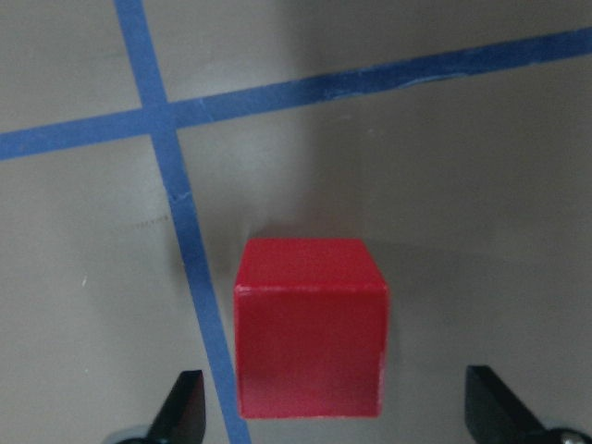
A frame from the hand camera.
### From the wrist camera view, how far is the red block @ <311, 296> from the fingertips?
42 millimetres

